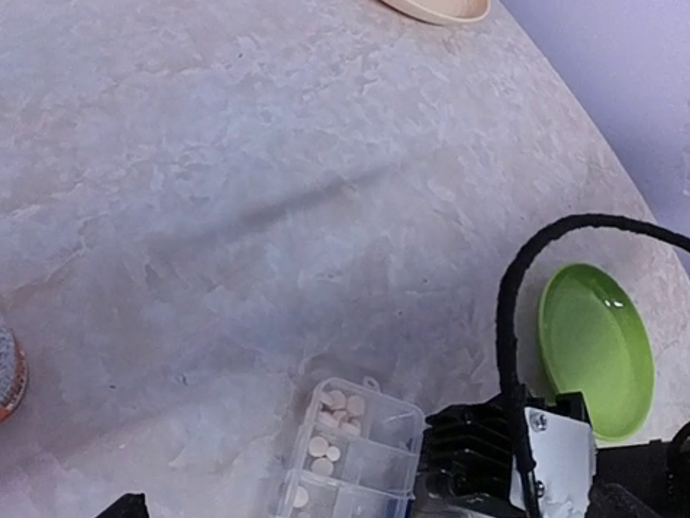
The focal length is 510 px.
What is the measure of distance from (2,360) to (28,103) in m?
0.184

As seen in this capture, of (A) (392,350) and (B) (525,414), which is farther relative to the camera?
(A) (392,350)

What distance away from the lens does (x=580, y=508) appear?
0.159 m

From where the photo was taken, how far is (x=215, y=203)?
0.967ft

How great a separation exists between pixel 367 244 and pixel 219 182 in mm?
102

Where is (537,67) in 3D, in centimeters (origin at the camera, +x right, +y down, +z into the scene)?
(22.6, -22.9, 55.1)

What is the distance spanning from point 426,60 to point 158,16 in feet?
0.798

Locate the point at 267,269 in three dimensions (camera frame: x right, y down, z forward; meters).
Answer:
(-0.045, 0.006, 0.293)

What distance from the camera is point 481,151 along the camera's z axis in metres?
0.428

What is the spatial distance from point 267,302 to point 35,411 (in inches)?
5.46

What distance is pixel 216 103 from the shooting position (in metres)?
0.325

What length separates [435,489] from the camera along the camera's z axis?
159 millimetres

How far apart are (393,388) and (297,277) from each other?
0.086 meters

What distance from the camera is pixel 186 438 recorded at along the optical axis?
234mm

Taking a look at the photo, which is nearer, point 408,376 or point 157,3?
point 408,376

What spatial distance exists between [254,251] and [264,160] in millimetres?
66

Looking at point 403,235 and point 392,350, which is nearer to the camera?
point 392,350

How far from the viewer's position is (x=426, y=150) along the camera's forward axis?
1.298ft

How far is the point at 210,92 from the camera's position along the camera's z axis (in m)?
0.326

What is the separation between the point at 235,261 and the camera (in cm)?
28.6

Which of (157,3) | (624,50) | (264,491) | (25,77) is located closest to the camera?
(264,491)

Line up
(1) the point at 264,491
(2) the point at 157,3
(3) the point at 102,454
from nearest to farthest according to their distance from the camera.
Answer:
1. (3) the point at 102,454
2. (1) the point at 264,491
3. (2) the point at 157,3

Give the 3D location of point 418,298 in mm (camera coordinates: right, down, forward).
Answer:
(48, 25, 331)
